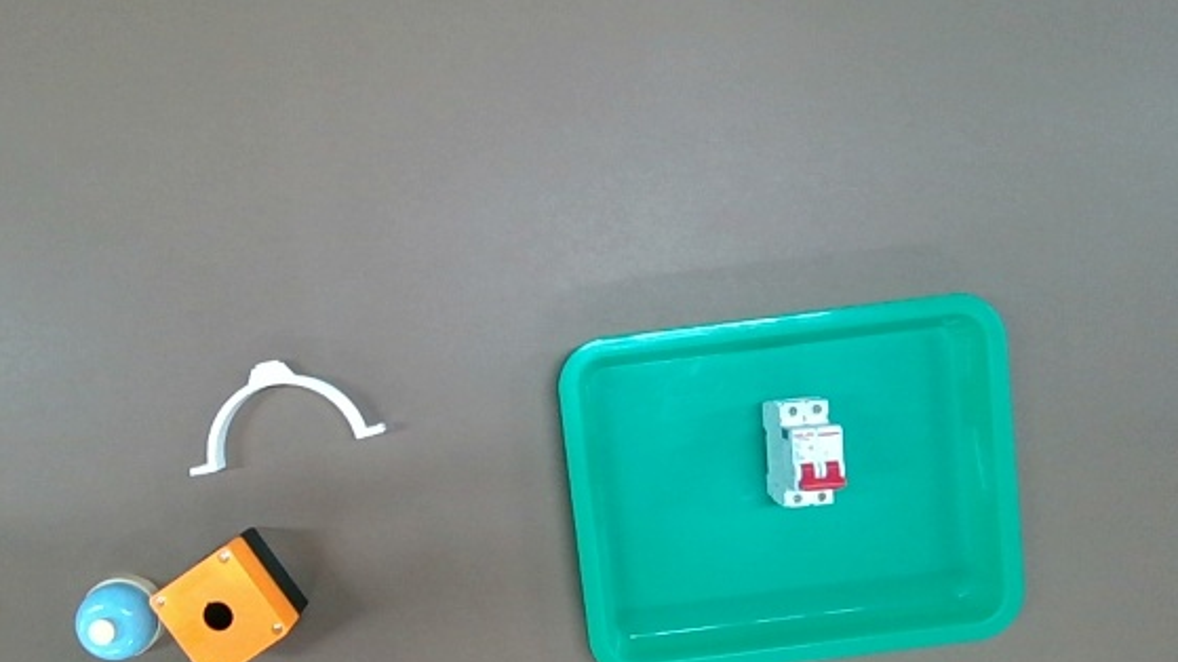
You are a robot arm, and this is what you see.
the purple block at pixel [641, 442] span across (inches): Not in this picture
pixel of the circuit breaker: [803, 454]
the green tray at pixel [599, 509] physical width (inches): 13.1
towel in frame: False
